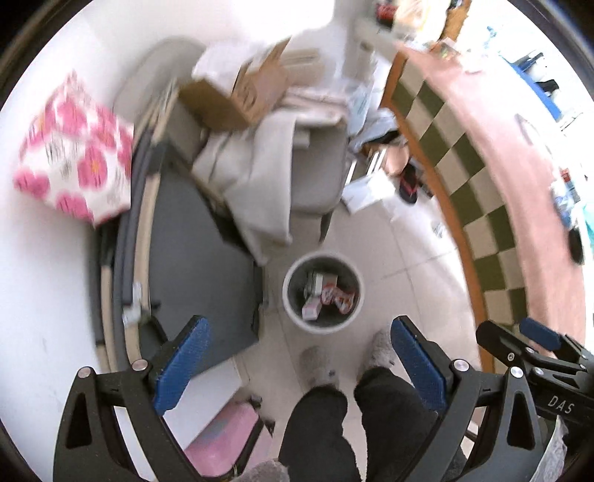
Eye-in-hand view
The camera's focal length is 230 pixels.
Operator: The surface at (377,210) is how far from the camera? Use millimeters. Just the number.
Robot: 994
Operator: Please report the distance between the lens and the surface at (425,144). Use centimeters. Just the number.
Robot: 42
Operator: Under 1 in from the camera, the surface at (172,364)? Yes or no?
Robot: no
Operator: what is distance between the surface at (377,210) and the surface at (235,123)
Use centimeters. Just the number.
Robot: 76
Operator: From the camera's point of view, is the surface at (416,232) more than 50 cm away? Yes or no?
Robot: yes
